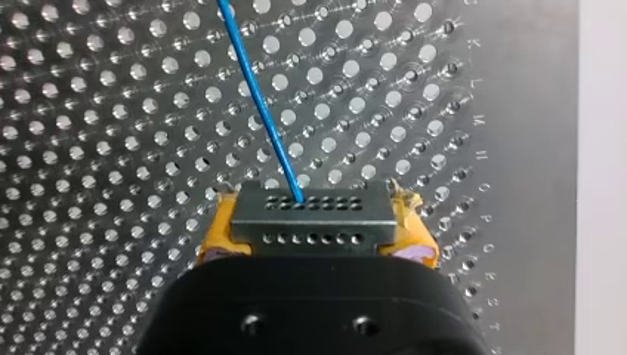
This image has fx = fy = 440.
As the crow flies, the connector at (309, 201) to the perforated table at (110, 148) is 20.3 cm.
The z-distance from the camera to the perforated table at (110, 148) is 28.2 cm.
Between the spot at pixel (33, 190) and the spot at pixel (374, 18), the distance is 25.0 cm.
By my estimate, the spot at pixel (271, 247) is 12.0 cm from the camera.
In this image, the depth of the connector at (309, 201) is roughly 12.7 cm.
